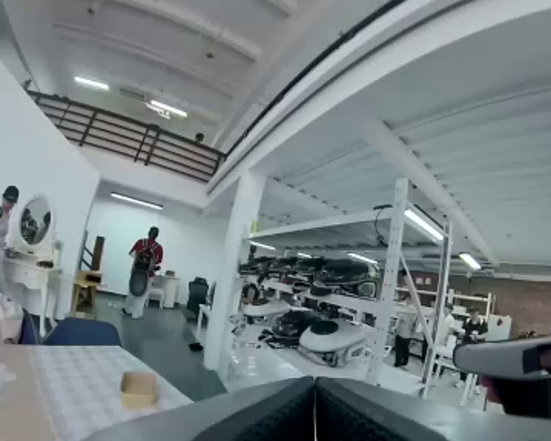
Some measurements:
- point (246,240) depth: 258.8 cm
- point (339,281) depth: 128.9 cm
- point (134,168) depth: 446.9 cm
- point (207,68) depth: 588.7 cm
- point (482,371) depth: 11.7 cm
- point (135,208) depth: 525.4 cm
